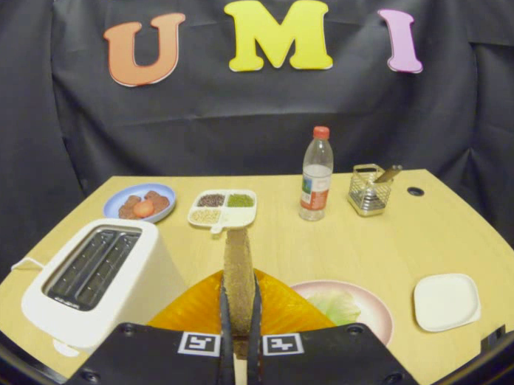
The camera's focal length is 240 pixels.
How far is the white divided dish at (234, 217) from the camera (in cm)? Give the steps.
Actual size ≈ 16.1 cm
Opposite edges: (188, 212), (255, 212)
Apparent size = 255 − 188 = 67 px
Distance = focal length × actual size / apparent size = 240 × 16.1 / 67 = 57.7 cm
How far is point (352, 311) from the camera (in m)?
0.257
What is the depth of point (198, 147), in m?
0.841
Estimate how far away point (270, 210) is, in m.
0.576
